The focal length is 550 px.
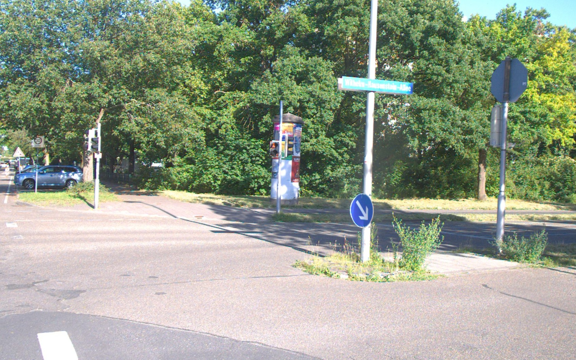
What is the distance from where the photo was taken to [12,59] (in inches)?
1067

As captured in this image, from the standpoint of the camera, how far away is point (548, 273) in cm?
992

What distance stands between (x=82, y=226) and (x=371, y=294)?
993 cm

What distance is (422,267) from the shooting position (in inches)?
368

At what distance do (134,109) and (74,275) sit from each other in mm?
20042

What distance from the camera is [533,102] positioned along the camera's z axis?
37.5 metres

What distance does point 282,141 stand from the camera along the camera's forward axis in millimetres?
21477

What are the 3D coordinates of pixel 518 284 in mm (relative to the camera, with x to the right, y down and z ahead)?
(3682, 1602, 8683)

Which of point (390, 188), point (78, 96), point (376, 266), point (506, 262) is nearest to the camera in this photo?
point (376, 266)

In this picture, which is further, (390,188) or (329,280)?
(390,188)

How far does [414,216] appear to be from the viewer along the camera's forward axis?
79.9ft

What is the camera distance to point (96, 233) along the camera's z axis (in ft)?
43.1

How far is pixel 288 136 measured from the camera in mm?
26283

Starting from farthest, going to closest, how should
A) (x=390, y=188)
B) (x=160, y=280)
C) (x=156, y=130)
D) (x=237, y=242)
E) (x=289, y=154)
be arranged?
(x=390, y=188)
(x=156, y=130)
(x=289, y=154)
(x=237, y=242)
(x=160, y=280)

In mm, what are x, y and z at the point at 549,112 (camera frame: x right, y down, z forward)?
(14925, -3658, 30909)

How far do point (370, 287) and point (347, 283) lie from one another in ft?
1.12

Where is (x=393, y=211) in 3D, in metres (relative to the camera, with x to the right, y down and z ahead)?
(5.24, 1.48, 27.13)

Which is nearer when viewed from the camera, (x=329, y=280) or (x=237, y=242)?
(x=329, y=280)

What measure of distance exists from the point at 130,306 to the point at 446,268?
5.96m

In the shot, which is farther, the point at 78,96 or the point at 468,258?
the point at 78,96

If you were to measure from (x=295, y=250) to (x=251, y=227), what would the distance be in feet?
18.1

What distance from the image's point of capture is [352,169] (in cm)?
3343

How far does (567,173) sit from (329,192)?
2315 centimetres
